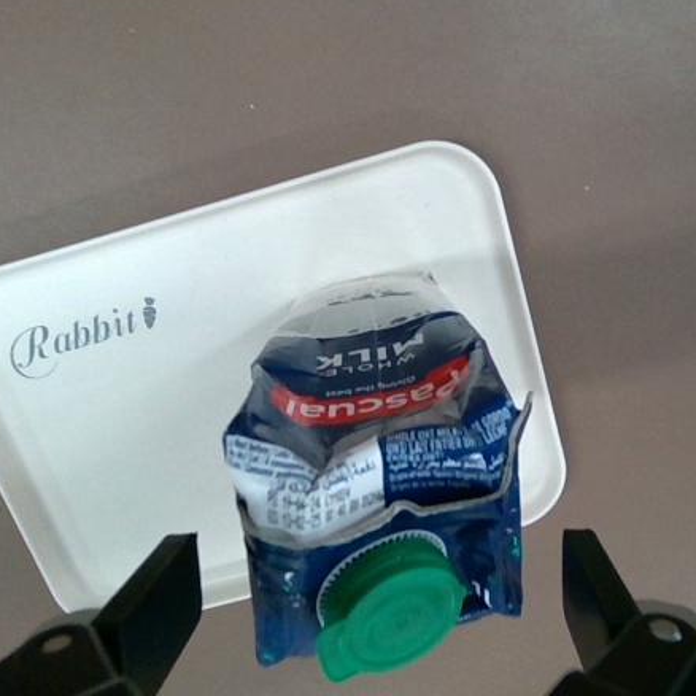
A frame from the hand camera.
the green cap located at column 394, row 599 is the destination; in depth from the camera, the tray located at column 94, row 358 goes closer
Left/right direction to push the tray located at column 94, row 358 to the green cap located at column 394, row 599: right.
the on-screen vertical direction for getting the tray located at column 94, row 358 to the green cap located at column 394, row 599 is down
